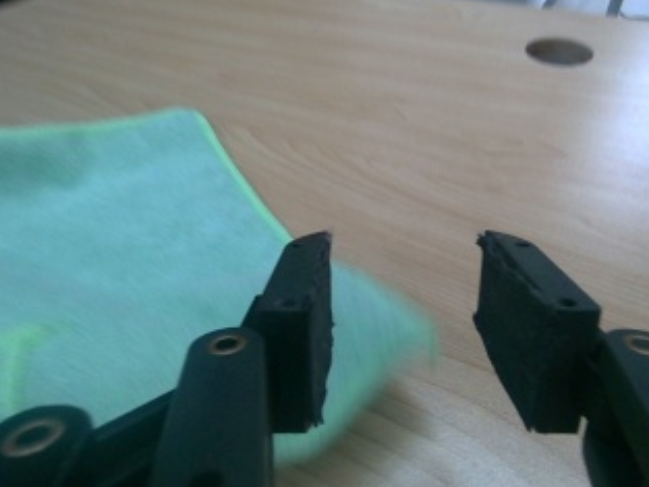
nearer of the spot at (227,106) and the spot at (129,48) = The spot at (227,106)
proximity winner the spot at (181,266) vs the spot at (436,69) = The spot at (181,266)
the spot at (341,119) rearward offset from the spot at (513,440) = 14 cm
depth reading for the spot at (347,251) = 21 cm
